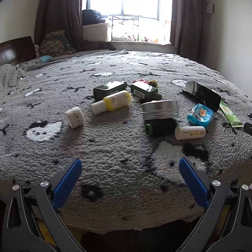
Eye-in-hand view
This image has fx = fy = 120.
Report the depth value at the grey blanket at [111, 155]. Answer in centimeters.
Approximately 16.1 centimeters.
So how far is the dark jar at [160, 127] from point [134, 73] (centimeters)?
Straight line: 34.4 centimeters.
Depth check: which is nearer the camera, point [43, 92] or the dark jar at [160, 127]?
The dark jar at [160, 127] sits closer.
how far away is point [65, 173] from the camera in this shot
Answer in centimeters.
About 8.1 centimeters from the camera.
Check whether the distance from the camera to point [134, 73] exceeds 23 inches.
No
